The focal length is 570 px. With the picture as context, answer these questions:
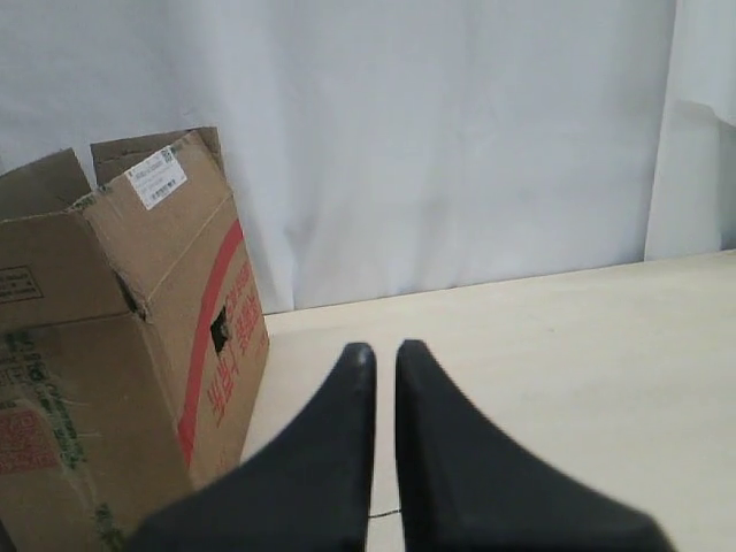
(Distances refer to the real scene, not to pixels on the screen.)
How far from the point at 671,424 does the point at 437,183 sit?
353 mm

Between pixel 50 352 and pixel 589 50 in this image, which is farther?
pixel 589 50

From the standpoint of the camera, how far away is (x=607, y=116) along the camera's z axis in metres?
0.677

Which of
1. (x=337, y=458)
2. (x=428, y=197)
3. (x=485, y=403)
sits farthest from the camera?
(x=428, y=197)

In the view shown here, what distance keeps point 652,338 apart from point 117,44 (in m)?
0.624

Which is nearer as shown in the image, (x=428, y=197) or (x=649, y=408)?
(x=649, y=408)

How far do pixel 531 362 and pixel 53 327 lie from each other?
41.4 centimetres

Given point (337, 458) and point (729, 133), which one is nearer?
point (337, 458)

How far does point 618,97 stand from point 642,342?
288 mm

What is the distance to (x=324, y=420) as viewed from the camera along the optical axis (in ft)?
0.273

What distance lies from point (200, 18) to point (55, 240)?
1.117 feet

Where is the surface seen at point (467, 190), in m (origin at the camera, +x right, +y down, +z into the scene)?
(0.123, -0.078, 0.690)

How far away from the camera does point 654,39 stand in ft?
2.146

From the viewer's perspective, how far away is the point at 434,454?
74 mm

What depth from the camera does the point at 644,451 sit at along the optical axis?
0.433 meters

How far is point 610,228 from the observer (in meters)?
0.730

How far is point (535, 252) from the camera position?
732mm

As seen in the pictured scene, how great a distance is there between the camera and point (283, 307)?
716mm

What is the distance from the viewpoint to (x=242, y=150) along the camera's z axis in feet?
2.096

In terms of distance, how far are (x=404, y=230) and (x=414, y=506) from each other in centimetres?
61.8

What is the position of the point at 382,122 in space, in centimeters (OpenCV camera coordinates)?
(1.8, -15.1, 64.7)

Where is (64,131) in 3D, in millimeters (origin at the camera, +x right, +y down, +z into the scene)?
(-322, -131, 612)

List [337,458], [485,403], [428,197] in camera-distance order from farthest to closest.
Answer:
[428,197]
[485,403]
[337,458]
